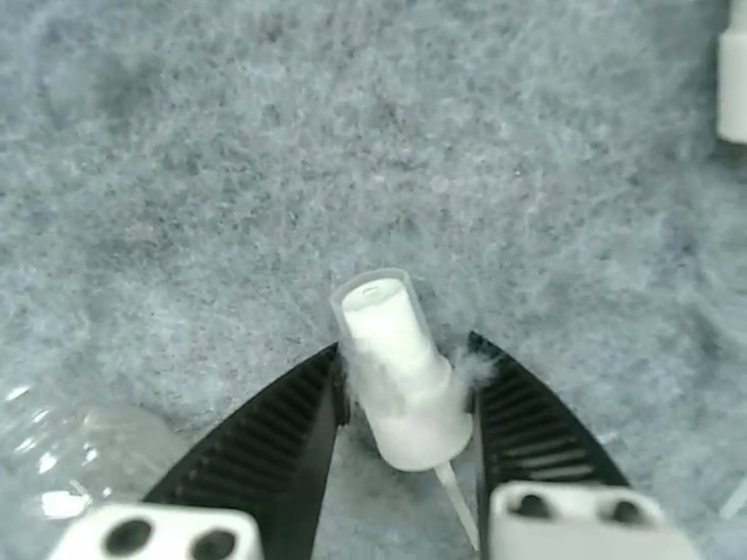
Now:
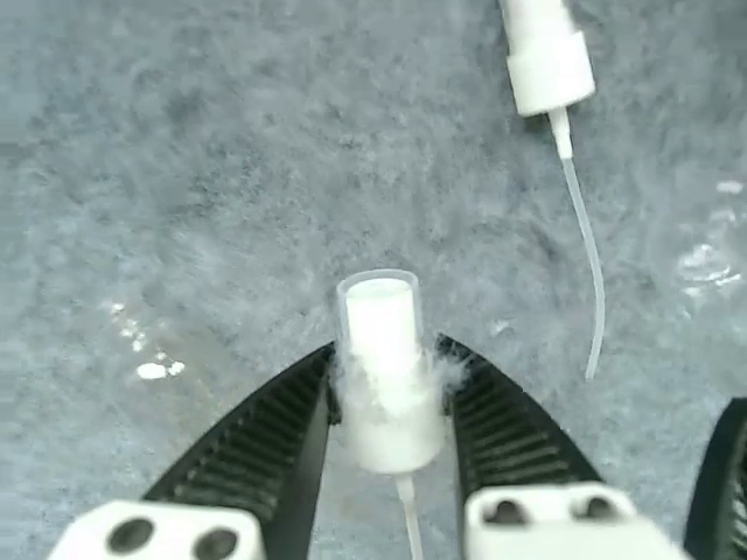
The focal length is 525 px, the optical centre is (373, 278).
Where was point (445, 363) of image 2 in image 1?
moved
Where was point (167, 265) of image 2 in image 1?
[100, 325]
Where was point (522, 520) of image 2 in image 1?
on the gripper
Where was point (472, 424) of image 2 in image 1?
on the gripper
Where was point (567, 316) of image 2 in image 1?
[707, 432]
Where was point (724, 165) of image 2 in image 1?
out of view
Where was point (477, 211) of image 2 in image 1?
[603, 279]
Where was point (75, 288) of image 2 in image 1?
out of view
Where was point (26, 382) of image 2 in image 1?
out of view
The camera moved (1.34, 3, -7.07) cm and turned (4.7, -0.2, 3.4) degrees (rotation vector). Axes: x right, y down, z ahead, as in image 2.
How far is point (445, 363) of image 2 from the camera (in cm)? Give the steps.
Match in image 1: it moved, so can't triangulate
Depth by eye ≈ 11.9 cm
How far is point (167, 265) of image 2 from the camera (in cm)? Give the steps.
Match in image 1: (100, 325)
Lens distortion: small
With the camera's turn undone = (100, 325) rotated by (-4.7, 0.2, -3.4) degrees = (104, 385)
Shift in y = 385 - 265 = 120 px
Pixels from centre = 385 - 278 = 107 px
Depth = (focal length · move down - pixels from centre · move ahead) / shift = (525 · 3 - 107 · (-7.07)) / 120 = (1575 - (-756.49)) / 120 = 2331.49 / 120 = 19.4 cm
